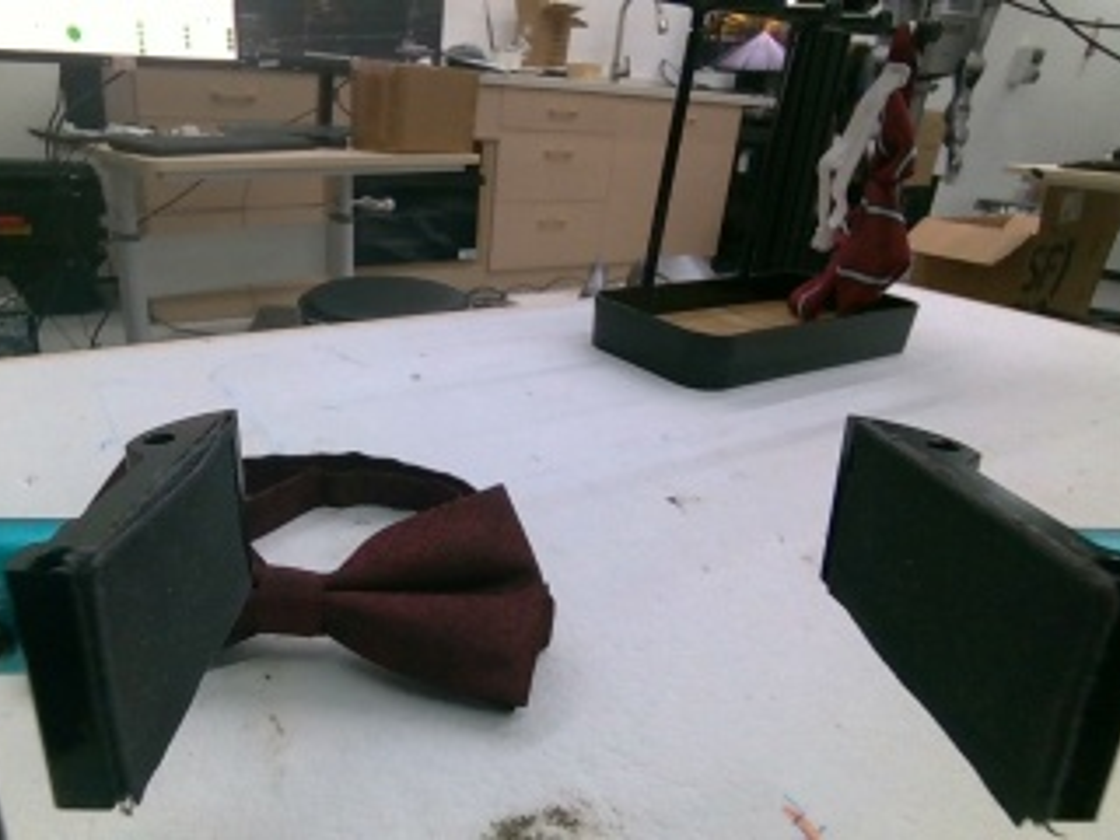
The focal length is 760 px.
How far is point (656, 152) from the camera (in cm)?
316.4
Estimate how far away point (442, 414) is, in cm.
34.1
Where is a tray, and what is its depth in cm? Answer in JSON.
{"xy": [736, 355], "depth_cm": 38.7}
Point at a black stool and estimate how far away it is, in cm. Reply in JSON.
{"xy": [351, 299], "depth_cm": 135.7}
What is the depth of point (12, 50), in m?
1.398
